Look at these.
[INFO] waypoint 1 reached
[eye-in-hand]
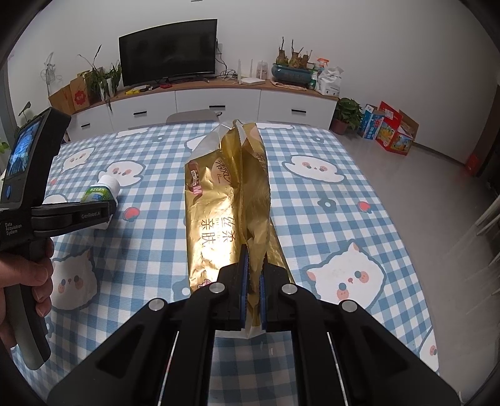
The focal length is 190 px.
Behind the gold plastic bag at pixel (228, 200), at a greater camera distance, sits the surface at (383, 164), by 116 centimeters.
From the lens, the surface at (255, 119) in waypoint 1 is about 127 centimeters away.
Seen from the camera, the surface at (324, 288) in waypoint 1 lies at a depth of 18 centimeters.
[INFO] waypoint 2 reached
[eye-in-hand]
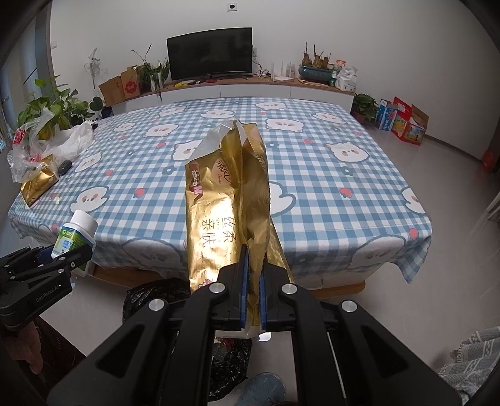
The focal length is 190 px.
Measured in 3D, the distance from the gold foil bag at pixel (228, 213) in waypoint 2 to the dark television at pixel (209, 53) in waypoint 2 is 167 centimeters.
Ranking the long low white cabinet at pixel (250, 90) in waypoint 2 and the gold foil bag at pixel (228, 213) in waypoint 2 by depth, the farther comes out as the long low white cabinet.
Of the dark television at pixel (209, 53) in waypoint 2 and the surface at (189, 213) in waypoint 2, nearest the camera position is the surface at (189, 213) in waypoint 2.
